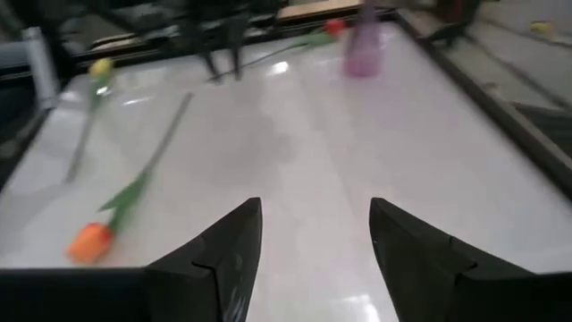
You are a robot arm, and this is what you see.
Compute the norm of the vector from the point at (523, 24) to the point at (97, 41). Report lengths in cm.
287.0
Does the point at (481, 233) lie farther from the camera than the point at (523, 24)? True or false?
false
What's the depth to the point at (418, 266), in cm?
7.1
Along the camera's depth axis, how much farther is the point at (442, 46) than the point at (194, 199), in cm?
16.6
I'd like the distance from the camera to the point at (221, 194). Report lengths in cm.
38.0
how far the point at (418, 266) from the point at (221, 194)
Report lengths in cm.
33.3
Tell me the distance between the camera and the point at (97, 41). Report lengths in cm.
66.9
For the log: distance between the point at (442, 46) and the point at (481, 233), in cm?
39.0
